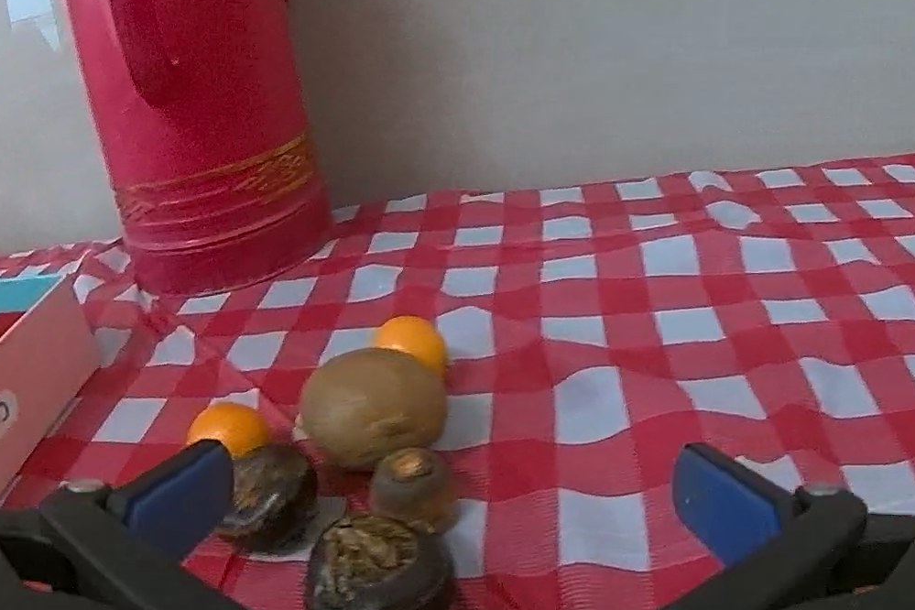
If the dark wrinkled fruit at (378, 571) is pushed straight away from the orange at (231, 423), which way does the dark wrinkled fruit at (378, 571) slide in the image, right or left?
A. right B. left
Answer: A.
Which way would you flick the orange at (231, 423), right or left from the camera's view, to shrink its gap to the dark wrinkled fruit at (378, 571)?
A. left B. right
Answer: B.
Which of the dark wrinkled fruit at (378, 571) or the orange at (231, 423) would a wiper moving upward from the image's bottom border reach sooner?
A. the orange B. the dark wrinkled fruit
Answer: B.
